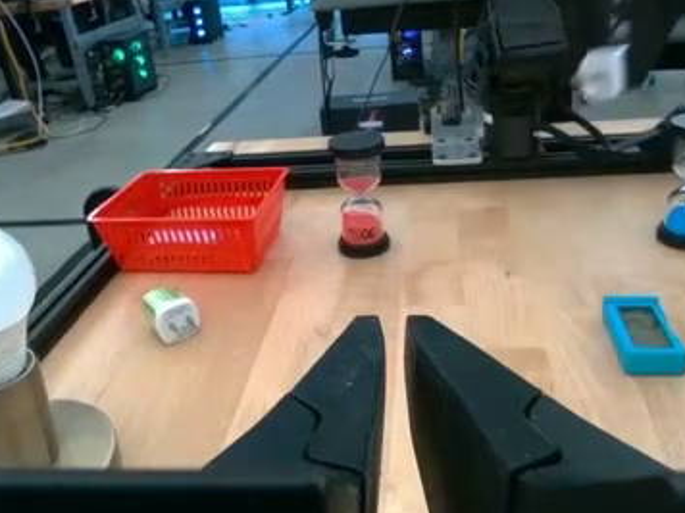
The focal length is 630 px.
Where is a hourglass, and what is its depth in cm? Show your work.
Position in the image: (356, 146)
Endpoints: (355, 131), (367, 255)
Size in the image = sqrt((367 - 355)**2 + (255 - 131)**2) = 125 px
Actual size ~ 10.5 cm
Distance = focal length * actual size / size in the image = 630 * 10.5 / 125 = 52.9 cm
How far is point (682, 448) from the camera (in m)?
0.32
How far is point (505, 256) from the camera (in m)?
0.51
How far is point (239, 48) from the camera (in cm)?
527.3
